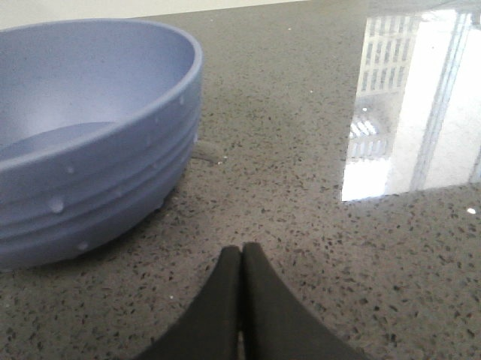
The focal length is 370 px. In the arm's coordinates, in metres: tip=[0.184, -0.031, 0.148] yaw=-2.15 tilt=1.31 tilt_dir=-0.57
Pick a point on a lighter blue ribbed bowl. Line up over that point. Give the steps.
Lighter blue ribbed bowl: at (83, 143)
Where the gripper would land: (252, 325)
Offset right in the image ~ -0.043 m
Offset up in the image ~ 0.017 m
Image right, in the arm's axes = (cos(yaw), sin(yaw)) = (cos(-2.15), sin(-2.15)) = (-0.547, -0.837)
Image up, in the arm's axes = (-sin(yaw), cos(yaw)) = (0.837, -0.547)
Move = offset right * image right + offset up * image up = -0.043 * (-0.547, -0.837) + 0.017 * (0.837, -0.547) = (0.038, 0.027) m
New position = tip + move = (0.184, -0.031) + (0.038, 0.027) = (0.222, -0.004) m
Length of the move = sqrt(0.038**2 + 0.027**2) = 0.047 m
Lined up before moving (within 0.02 m)? 0.047 >= 0.02, so no
